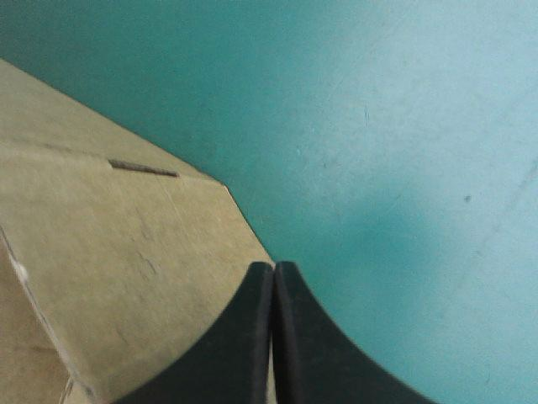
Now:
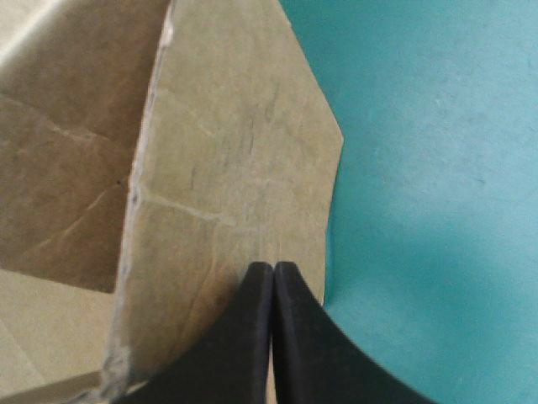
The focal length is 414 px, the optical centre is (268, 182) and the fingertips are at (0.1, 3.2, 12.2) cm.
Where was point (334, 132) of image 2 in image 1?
[216, 190]
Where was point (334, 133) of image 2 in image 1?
[214, 191]
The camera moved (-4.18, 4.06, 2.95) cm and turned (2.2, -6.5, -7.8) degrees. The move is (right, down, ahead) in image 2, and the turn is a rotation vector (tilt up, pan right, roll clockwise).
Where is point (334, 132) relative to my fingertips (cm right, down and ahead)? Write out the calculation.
Same point in image 1: (216, 190)
Lens distortion: small
Without the rotation = (216, 190) rotated by (-2.2, 6.5, 7.8) degrees = (261, 202)
Parallax in x = 261 − 334 = -73 px
Pixels from centre = 261 − 268 = -7 px
Depth = (focal length × move right − pixels from centre × move ahead) ÷ parallax = (414 × (-4.18) − (-7) × 2.95) ÷ (-73) = (-1730.52 − (-20.65)) ÷ (-73) = -1709.87 ÷ (-73) = 23.4 cm
Right of the camera = (x − centre x) × depth ÷ focal length = (334 − 268) × 23.4 ÷ 414 = 3.7 cm
Down from the camera = (y − centre y) × depth ÷ focal length = (132 − 182) × 23.4 ÷ 414 = -2.8 cm
From the fingertips = (right, down, depth) − fingertips = (3.7, -2.8, 23.4) − (0.1, 3.2, 12.2) = (3.6, -6.0, 11.2) cm
Is that point where the fingertips would close? no
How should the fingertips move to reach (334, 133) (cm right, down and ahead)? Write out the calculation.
Same point in image 1: (214, 191)
Lens distortion: small
Without the rotation = (214, 191) rotated by (-2.2, 6.5, 7.8) degrees = (259, 203)
Parallax in x = 259 − 334 = -75 px
Pixels from centre = 259 − 268 = -9 px
Depth = (focal length × move right − pixels from centre × move ahead) ÷ parallax = (414 × (-4.18) − (-9) × 2.95) ÷ (-75) = (-1730.52 − (-26.55)) ÷ (-75) = -1703.97 ÷ (-75) = 22.7 cm
Right of the camera = (x − centre x) × depth ÷ focal length = (334 − 268) × 22.7 ÷ 414 = 3.6 cm
Down from the camera = (y − centre y) × depth ÷ focal length = (133 − 182) × 22.7 ÷ 414 = -2.7 cm
From the fingertips = (right, down, depth) − fingertips = (3.6, -2.7, 22.7) − (0.1, 3.2, 12.2) = (3.5, -5.9, 10.5) cm
Is that point where the fingertips would close? no
